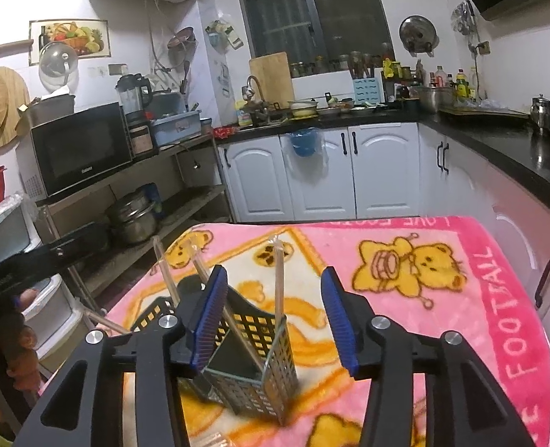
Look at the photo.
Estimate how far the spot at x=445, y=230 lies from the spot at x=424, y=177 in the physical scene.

approximately 89.7 centimetres

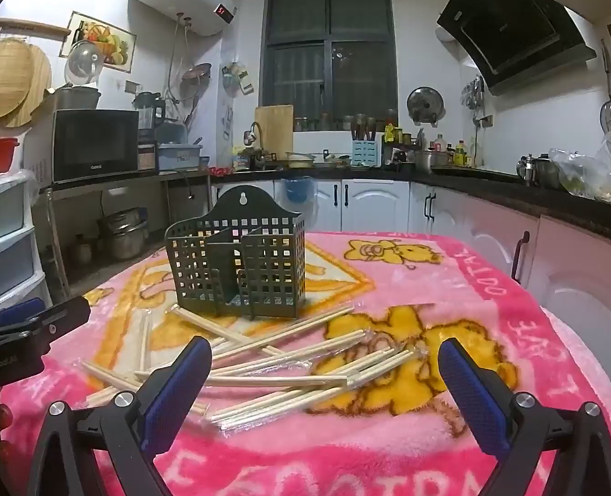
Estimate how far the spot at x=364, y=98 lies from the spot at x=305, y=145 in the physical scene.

approximately 64.2 centimetres

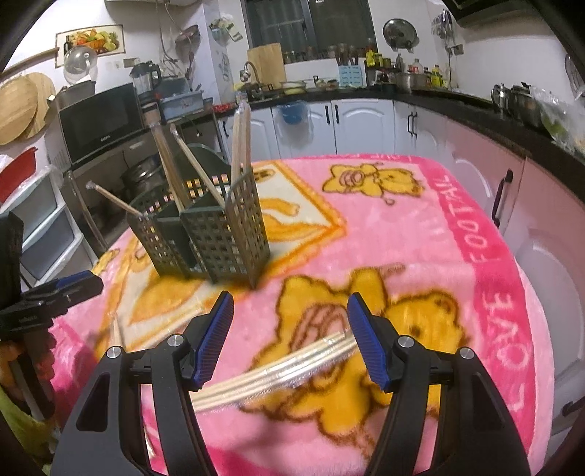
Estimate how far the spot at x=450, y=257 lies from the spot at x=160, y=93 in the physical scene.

approximately 165.9 centimetres

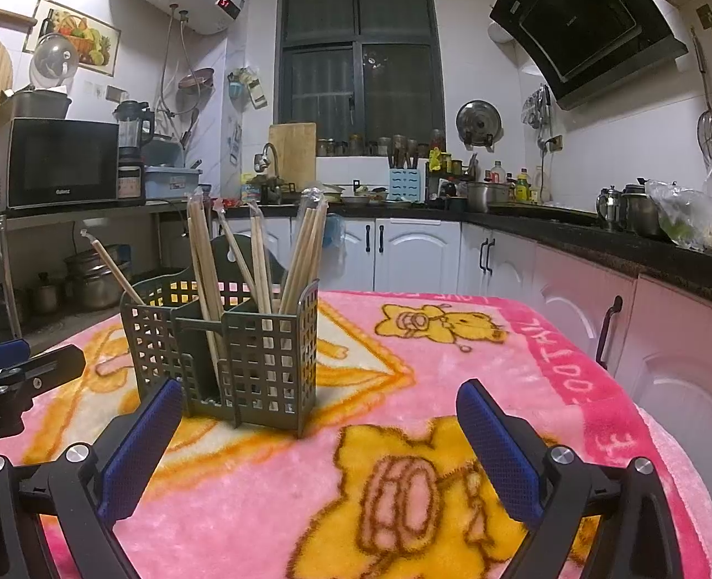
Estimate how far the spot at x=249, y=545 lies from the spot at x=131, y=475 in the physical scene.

approximately 13.8 centimetres

